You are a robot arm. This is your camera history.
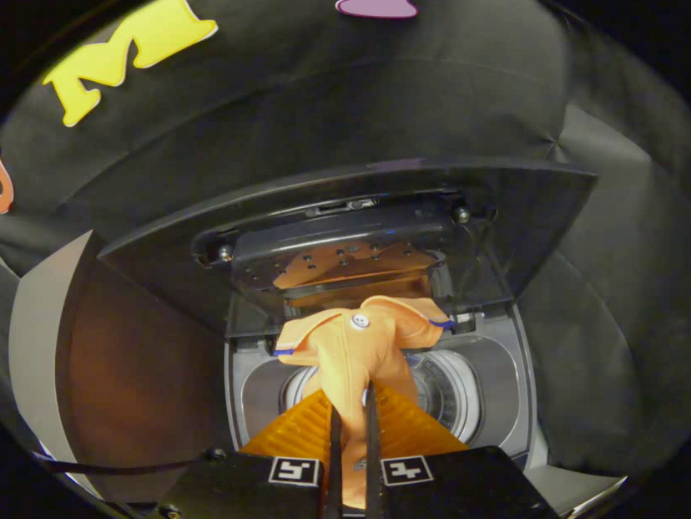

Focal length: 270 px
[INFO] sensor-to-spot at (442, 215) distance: 5 in
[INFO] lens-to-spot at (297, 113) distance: 17 in
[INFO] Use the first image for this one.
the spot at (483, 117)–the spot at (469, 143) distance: 3 in
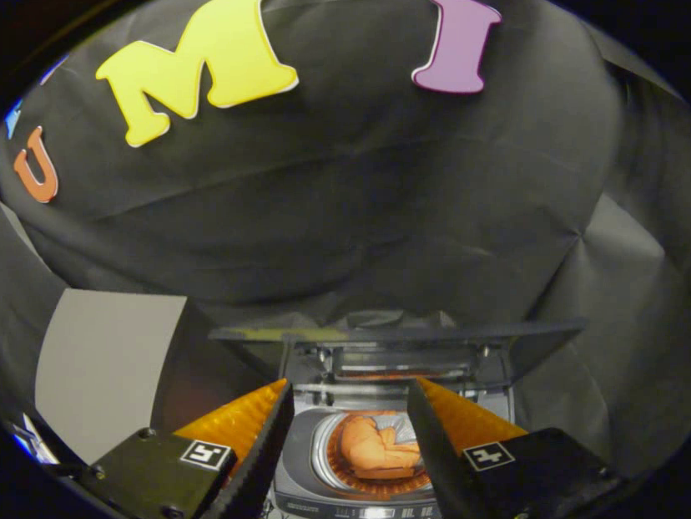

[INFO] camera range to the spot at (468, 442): 3 in
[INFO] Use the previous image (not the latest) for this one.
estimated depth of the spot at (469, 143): 19 in
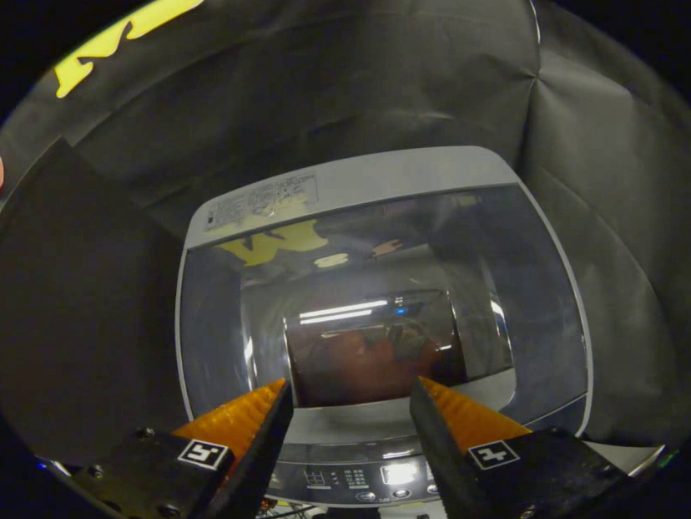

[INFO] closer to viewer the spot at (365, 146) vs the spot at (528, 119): the spot at (528, 119)
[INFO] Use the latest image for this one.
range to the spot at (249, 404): 4 in
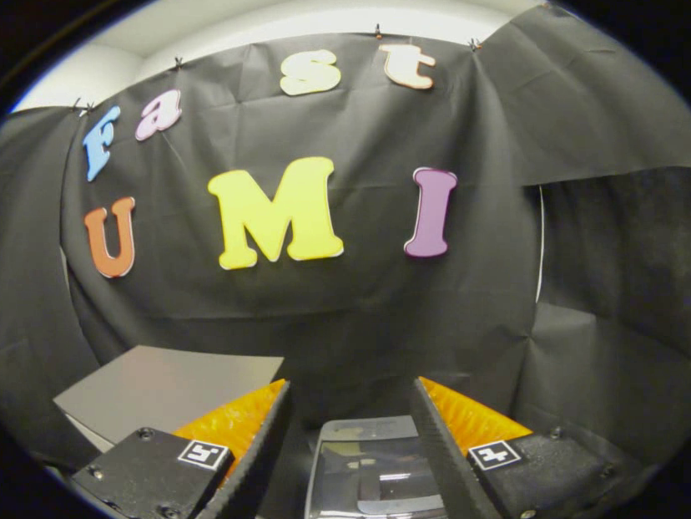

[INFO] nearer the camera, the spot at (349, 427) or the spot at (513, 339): the spot at (349, 427)
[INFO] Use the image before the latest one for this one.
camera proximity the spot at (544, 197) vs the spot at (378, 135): the spot at (544, 197)
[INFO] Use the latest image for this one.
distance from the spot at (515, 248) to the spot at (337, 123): 24 in
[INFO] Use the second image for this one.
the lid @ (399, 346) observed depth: 7 in
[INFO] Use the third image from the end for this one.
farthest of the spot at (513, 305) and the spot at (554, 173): the spot at (513, 305)
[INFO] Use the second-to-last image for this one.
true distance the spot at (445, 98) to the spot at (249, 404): 26 in
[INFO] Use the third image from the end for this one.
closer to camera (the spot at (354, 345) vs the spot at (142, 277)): the spot at (354, 345)
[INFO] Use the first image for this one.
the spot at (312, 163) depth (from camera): 22 in
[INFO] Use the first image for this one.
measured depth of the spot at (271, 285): 7 in
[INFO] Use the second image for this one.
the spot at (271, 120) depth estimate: 14 in
